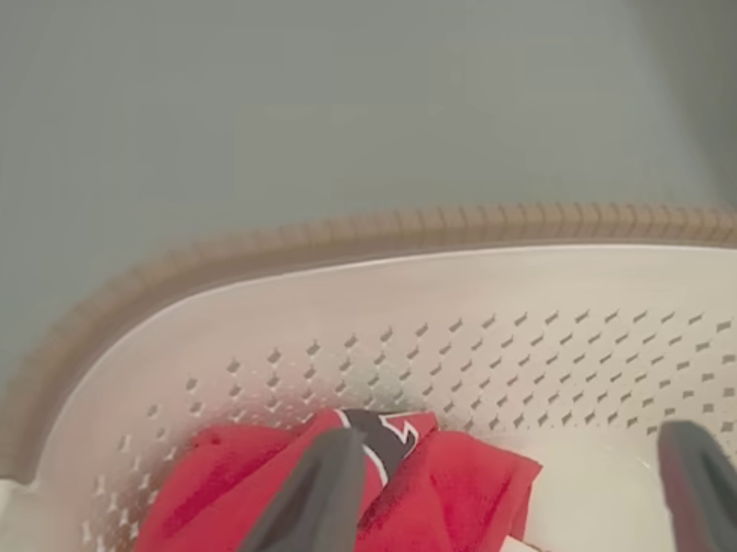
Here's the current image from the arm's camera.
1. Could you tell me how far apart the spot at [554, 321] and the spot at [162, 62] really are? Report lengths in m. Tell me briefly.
Straight-line distance, the spot at [554, 321] to the spot at [162, 62]: 0.28 m.
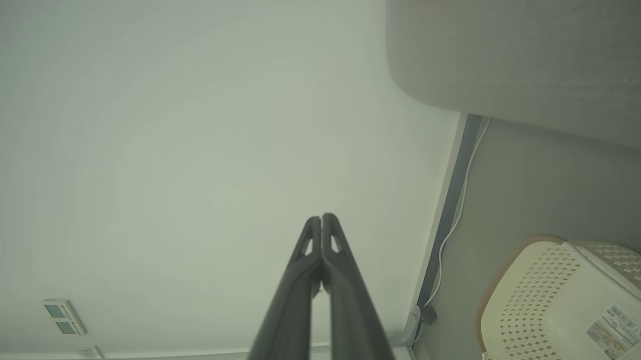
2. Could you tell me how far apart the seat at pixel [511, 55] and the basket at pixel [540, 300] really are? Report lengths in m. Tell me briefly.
Straight-line distance, the seat at pixel [511, 55] to the basket at pixel [540, 300]: 0.50 m.
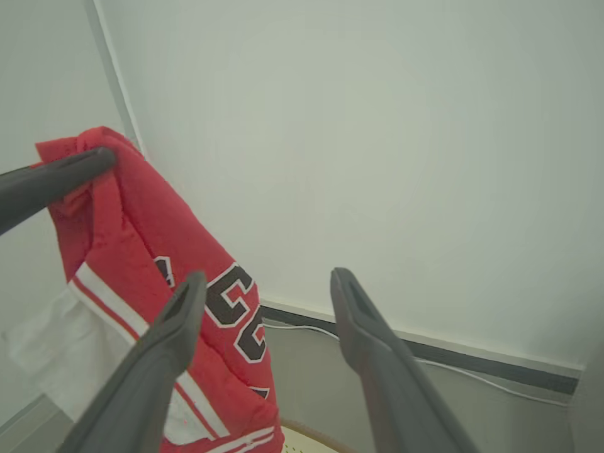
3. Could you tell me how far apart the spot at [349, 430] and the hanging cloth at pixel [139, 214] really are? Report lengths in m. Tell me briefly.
Straight-line distance, the spot at [349, 430] to the hanging cloth at pixel [139, 214]: 0.61 m.
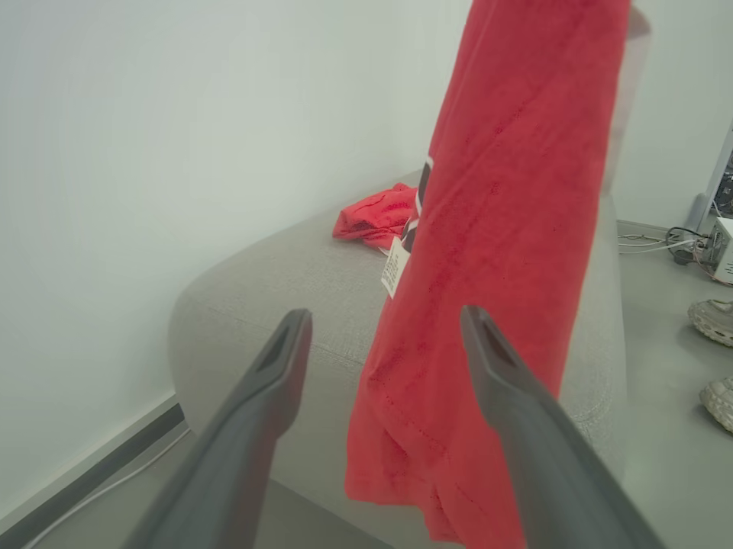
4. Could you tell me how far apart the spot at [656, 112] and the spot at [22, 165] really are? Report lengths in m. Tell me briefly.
Straight-line distance, the spot at [656, 112] to the spot at [22, 165]: 1.72 m.
